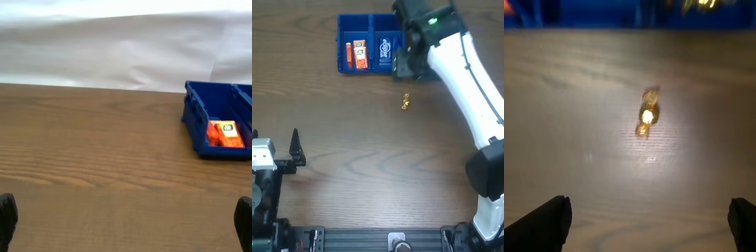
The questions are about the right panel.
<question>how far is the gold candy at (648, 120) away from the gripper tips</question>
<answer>0.168 meters.</answer>
